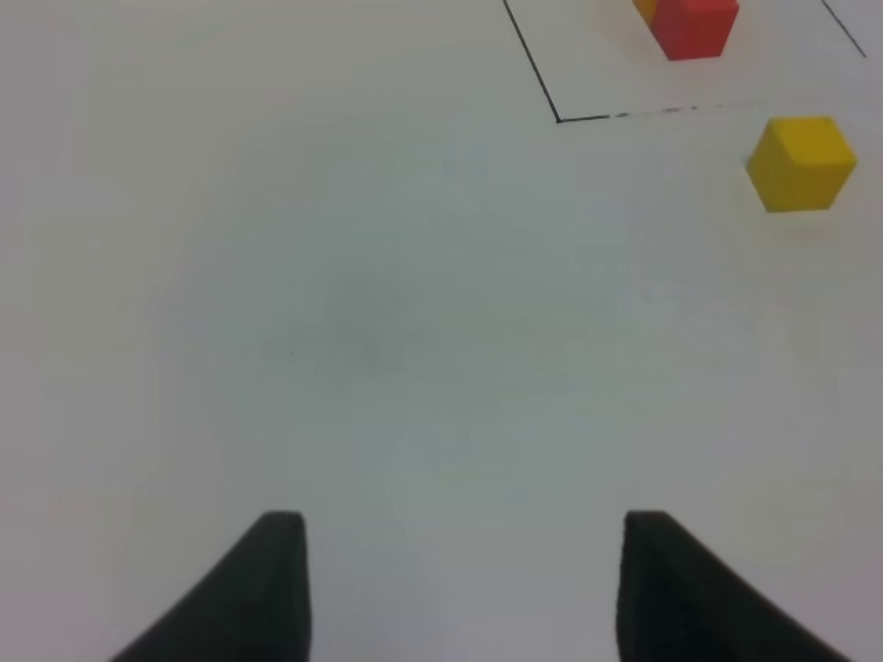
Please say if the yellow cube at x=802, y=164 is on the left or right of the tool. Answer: right
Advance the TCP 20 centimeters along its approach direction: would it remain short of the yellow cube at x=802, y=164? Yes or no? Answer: yes
